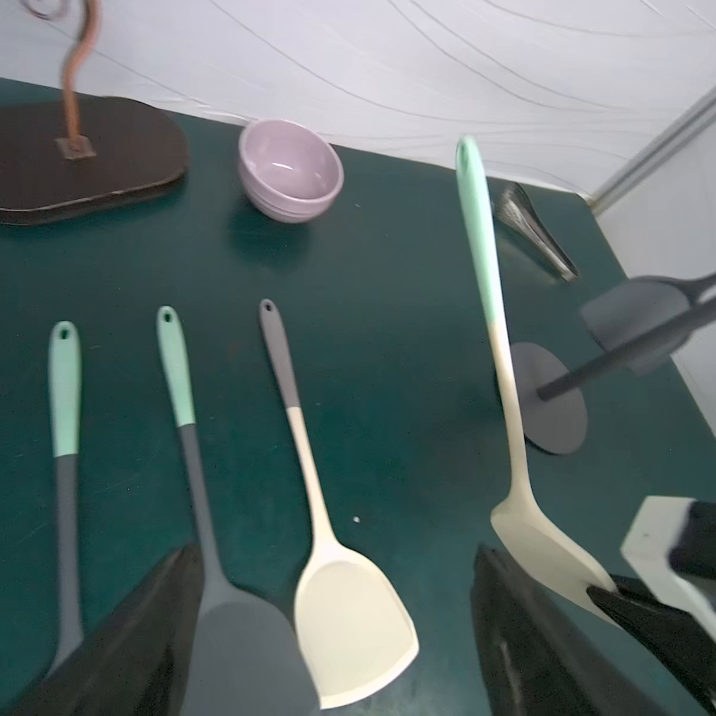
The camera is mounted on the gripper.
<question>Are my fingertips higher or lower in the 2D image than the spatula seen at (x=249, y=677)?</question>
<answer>Higher</answer>
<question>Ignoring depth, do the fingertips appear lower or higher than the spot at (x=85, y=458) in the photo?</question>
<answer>Lower</answer>
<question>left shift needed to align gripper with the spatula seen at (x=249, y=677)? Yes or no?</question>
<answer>Yes</answer>
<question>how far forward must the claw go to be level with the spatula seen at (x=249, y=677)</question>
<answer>Approx. 87 mm</answer>
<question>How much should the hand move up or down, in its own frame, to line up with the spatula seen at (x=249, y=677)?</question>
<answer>225 mm down</answer>
